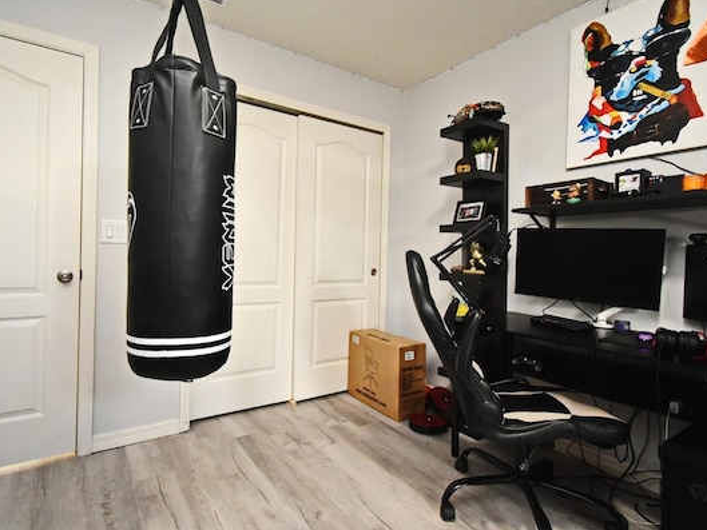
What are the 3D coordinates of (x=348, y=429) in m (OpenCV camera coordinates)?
(-0.04, 1.04, 2.44)

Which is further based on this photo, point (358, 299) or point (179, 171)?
point (358, 299)

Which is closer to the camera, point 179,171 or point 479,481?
point 179,171

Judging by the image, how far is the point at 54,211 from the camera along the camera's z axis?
6.11 ft

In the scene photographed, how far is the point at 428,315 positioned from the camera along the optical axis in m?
1.43

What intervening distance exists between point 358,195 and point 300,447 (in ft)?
6.23

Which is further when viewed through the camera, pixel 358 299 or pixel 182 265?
pixel 358 299

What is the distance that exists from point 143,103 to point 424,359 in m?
2.31

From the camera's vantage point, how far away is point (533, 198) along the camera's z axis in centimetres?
220

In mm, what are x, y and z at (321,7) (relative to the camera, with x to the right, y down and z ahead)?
(-194, -1515, 2209)

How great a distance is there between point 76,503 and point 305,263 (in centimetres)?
183

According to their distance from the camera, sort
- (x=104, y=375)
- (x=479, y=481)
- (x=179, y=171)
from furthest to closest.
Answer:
1. (x=104, y=375)
2. (x=479, y=481)
3. (x=179, y=171)

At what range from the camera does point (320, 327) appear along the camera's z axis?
9.70 feet

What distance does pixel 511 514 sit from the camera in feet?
5.57

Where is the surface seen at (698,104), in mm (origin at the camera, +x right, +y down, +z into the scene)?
(1556, -729, 1829)

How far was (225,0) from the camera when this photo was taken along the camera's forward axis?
212 cm

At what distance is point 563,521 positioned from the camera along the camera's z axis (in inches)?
65.6

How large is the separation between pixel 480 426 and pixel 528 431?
159mm

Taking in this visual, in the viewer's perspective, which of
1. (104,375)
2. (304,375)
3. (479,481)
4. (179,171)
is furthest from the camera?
(304,375)

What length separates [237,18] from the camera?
2285 millimetres

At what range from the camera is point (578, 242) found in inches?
82.8

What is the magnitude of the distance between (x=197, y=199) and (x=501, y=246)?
1652 mm

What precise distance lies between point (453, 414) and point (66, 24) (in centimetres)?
295
